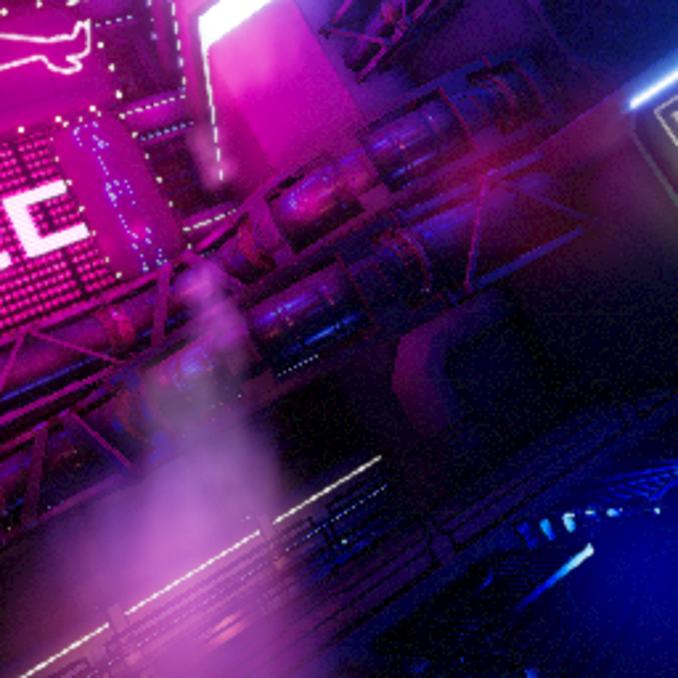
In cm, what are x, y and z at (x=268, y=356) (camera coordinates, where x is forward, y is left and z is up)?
(1714, 148, -27)

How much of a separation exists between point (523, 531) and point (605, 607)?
26.6 ft

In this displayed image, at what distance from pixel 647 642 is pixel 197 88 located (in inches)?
808

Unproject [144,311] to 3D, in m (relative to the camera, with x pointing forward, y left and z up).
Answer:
(23.97, 5.66, 0.86)

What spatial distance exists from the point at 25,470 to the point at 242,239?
8.09 metres

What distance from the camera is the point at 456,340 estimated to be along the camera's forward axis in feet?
73.5

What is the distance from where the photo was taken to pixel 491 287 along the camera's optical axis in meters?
24.0

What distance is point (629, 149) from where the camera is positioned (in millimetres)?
18949

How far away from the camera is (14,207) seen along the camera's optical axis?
24310 millimetres

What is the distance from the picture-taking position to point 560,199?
20.1m

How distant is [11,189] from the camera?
24408mm

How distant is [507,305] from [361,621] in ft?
37.4

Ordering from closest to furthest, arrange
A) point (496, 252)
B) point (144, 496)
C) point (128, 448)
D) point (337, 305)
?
point (337, 305) < point (496, 252) < point (128, 448) < point (144, 496)

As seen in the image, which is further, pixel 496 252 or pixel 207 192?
pixel 207 192

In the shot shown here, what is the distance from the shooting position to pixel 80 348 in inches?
889

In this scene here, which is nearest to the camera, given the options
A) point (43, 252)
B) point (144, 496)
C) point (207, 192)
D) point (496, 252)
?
point (496, 252)

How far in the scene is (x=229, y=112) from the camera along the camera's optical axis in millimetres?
27251

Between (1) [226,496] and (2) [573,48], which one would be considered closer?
(2) [573,48]

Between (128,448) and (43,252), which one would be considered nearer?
(128,448)

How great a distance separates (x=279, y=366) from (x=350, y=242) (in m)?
2.92

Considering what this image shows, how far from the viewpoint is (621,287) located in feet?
68.1

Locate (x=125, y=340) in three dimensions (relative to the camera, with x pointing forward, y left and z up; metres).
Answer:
(23.51, 6.07, 0.02)

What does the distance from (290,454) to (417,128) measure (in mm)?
12756
